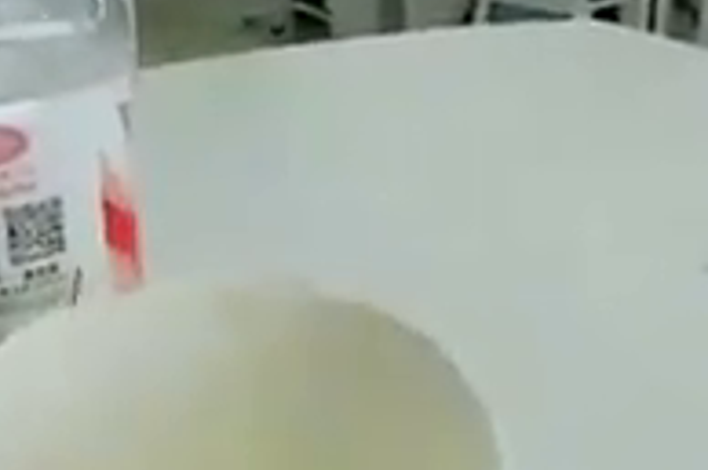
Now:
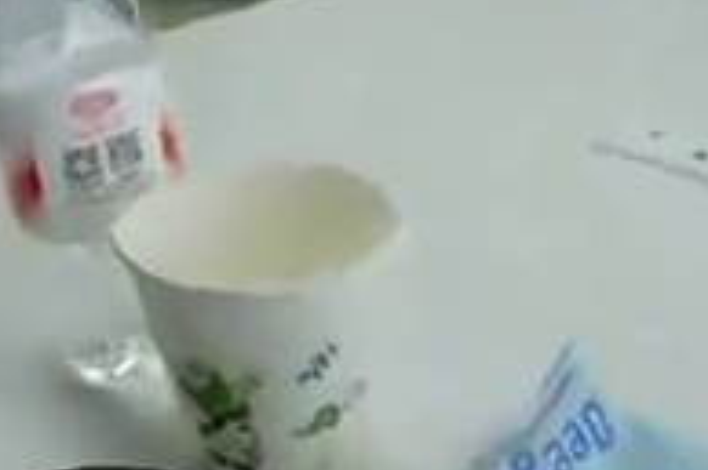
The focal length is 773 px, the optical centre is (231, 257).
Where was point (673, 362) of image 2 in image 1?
out of view
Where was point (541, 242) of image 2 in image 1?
[646, 409]
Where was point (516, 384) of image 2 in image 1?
out of view
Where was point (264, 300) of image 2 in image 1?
out of view
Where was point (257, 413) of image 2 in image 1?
out of view
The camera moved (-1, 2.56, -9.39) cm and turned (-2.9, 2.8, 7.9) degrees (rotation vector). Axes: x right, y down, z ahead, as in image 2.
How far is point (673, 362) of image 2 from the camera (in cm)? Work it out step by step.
Match in image 1: out of view, so can't triangulate
Estimated depth ≈ 23.9 cm
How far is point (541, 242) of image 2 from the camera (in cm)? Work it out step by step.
Match in image 1: (646, 409)
Lens distortion: too large to triangulate
Estimated depth ≈ 31.8 cm
